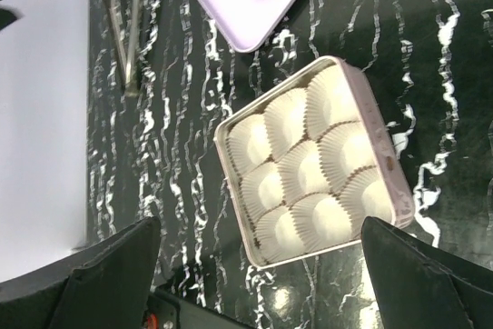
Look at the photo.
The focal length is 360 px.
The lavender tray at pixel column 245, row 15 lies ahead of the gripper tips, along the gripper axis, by 393 millimeters.
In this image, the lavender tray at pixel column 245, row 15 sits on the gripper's left.
